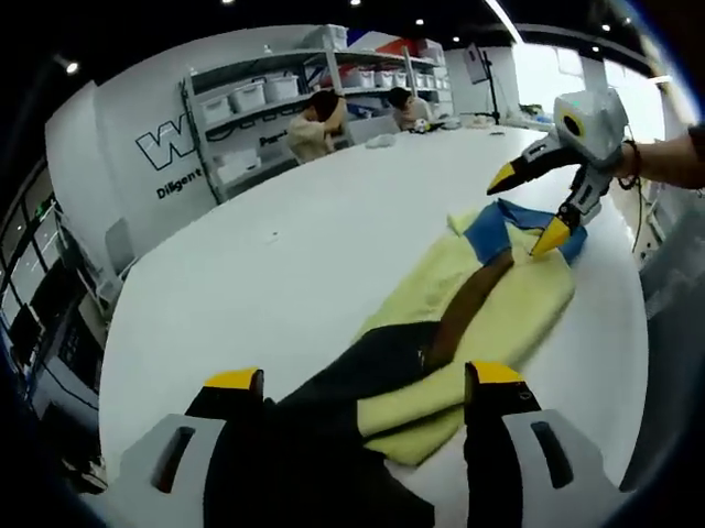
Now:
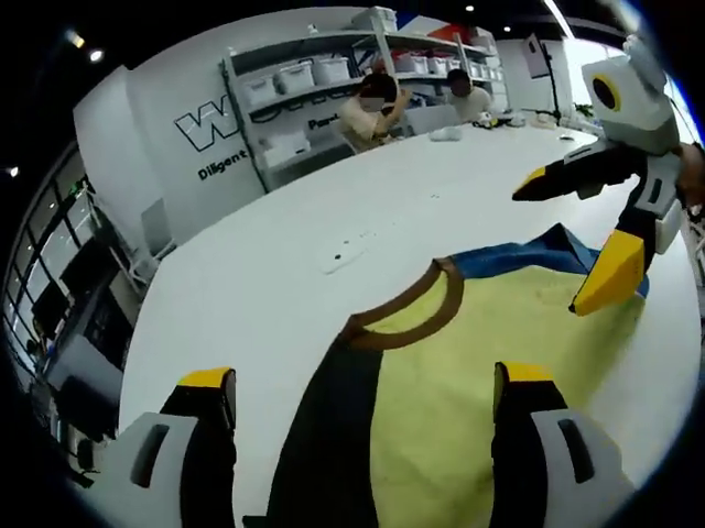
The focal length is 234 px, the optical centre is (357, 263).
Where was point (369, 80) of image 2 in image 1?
[316, 97]
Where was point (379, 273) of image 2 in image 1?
[307, 239]
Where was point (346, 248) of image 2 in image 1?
[285, 228]
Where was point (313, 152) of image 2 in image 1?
[263, 167]
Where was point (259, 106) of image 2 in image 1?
[214, 124]
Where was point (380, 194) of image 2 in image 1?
[315, 192]
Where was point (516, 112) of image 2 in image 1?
[452, 117]
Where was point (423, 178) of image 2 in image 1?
[351, 177]
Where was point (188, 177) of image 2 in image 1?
[148, 196]
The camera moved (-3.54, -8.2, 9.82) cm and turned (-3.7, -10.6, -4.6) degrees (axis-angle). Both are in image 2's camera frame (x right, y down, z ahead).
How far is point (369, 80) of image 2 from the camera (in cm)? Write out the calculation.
Match in image 1: (316, 97)
Lens distortion: too large to triangulate
Estimated depth ≈ 114.0 cm
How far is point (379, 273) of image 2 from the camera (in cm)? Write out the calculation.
Match in image 1: (307, 239)
Lens distortion: small
With the camera's turn undone = (307, 239) rotated by (3.7, 10.6, 4.6) degrees = (353, 222)
Shift in y = 222 − 273 = -51 px
Pixels from centre = 222 − 263 = -41 px
Depth = (focal length × move down − pixels from centre × move ahead) ÷ shift = (234 × (-8.2) − (-41) × 9.82) ÷ (-51) = (-1918.8 − (-402.62)) ÷ (-51) = -1516.18 ÷ (-51) = 29.7 cm
